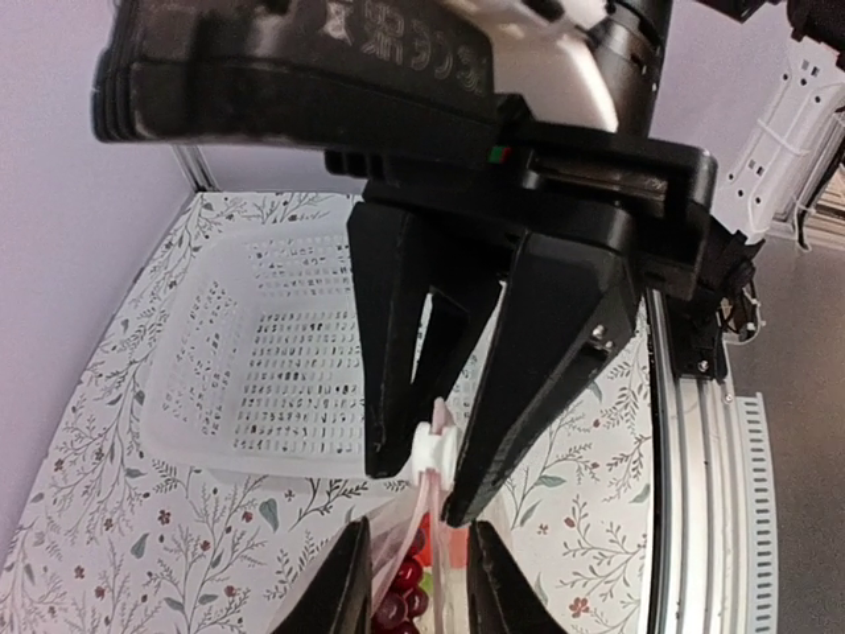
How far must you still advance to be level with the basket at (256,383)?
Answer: Something like 32.8 centimeters.
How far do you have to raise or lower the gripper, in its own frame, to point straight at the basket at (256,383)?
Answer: You'd move 18.7 centimeters down.
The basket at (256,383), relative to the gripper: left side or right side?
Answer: My answer: left.
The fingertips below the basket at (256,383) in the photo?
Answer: Yes.
